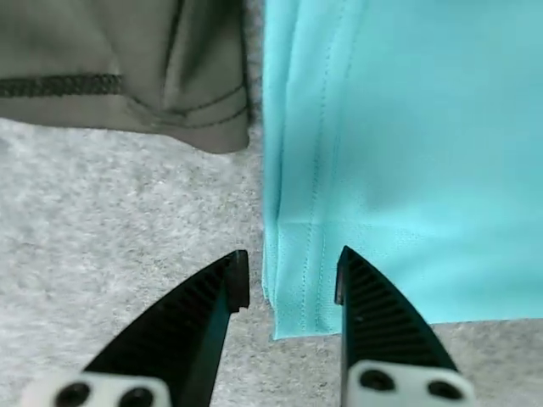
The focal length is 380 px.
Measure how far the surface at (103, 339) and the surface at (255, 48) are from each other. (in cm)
Roughly 14.7 centimetres.
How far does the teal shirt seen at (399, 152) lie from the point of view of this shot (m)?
Roughly 0.136 metres.
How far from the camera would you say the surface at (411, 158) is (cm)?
Roughly 13.7 centimetres.
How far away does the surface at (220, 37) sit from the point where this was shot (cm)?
Roughly 10.8 centimetres.
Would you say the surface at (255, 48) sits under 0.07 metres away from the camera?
No.
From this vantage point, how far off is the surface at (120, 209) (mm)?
Roughly 141 millimetres.
